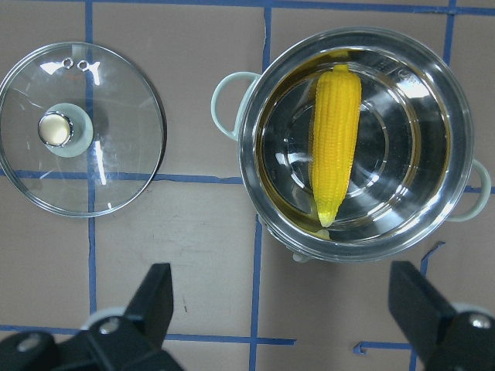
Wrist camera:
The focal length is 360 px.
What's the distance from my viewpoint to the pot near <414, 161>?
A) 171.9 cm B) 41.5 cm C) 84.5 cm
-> B)
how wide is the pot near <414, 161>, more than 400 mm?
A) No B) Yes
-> A)
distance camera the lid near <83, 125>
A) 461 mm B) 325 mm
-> A)
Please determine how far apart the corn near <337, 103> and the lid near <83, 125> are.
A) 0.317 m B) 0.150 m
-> A)
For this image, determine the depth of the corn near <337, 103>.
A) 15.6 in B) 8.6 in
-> A)
